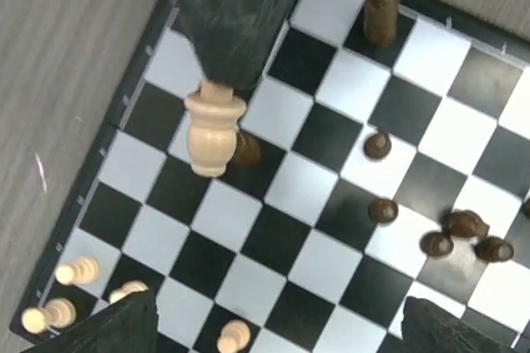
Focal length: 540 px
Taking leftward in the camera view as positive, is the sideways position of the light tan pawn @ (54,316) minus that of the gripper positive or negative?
positive
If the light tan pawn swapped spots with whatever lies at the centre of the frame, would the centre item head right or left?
left
